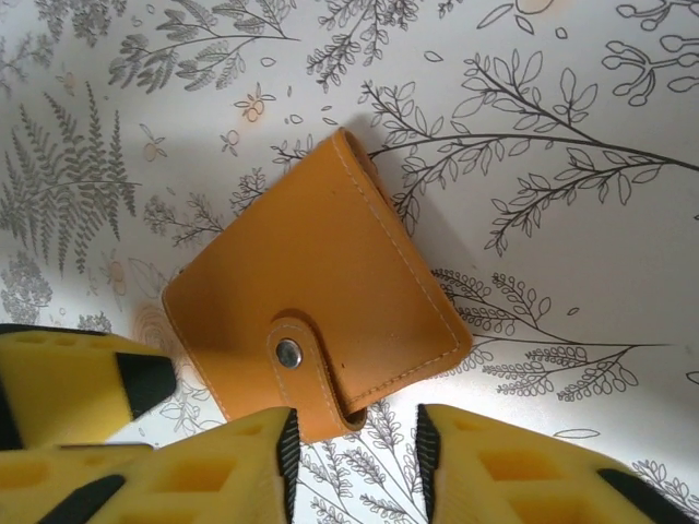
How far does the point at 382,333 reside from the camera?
122 millimetres

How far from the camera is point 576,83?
10.1cm

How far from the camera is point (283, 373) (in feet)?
0.453

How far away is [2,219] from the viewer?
0.279 metres

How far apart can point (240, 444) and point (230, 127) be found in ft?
0.407

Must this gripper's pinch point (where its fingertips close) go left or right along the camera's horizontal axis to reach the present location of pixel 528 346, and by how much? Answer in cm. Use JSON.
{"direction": "right", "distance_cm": 4.6}

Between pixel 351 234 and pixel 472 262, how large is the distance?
35 mm

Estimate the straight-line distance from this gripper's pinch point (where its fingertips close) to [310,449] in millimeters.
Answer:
80

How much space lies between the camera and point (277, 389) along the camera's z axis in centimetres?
14.5

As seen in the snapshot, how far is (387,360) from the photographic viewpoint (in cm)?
12.3

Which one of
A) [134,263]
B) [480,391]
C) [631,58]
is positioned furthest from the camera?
[134,263]

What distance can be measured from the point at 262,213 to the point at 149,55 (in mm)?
101

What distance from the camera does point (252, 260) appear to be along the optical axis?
144mm

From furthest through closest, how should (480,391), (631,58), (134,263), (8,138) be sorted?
1. (8,138)
2. (134,263)
3. (480,391)
4. (631,58)

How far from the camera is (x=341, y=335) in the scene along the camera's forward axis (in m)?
0.129

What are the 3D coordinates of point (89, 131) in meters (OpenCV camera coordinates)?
(-0.132, -0.065, 0.212)

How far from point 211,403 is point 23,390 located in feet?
0.228

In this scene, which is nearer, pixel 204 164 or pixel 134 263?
pixel 204 164

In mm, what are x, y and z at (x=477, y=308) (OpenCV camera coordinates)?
(36, 13, 121)

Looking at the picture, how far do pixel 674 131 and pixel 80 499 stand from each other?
129 millimetres

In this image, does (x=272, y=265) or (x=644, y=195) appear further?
(x=272, y=265)

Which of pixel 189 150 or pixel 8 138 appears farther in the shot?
pixel 8 138

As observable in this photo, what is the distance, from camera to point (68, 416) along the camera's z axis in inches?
6.15

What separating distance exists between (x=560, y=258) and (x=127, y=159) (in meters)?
0.188

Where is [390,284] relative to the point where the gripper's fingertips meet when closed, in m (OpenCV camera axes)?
(0.009, -0.029, 0.026)

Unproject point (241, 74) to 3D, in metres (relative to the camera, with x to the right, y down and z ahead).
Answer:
(-0.040, -0.068, 0.155)

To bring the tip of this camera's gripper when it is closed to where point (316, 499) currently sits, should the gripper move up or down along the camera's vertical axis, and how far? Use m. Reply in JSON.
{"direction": "down", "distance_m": 0.057}
